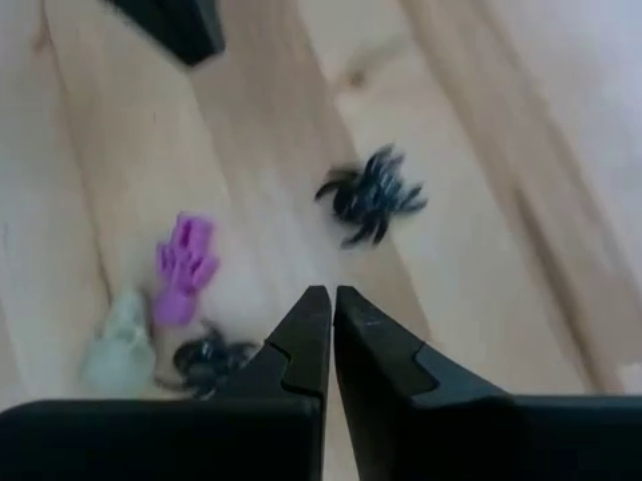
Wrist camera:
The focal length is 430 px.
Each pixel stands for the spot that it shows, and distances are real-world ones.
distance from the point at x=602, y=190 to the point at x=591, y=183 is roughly 0.3 cm
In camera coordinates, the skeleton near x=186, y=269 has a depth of 13.0 cm.
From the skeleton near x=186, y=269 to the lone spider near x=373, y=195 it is 6.1 cm.
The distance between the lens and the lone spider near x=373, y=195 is 13.4 cm.
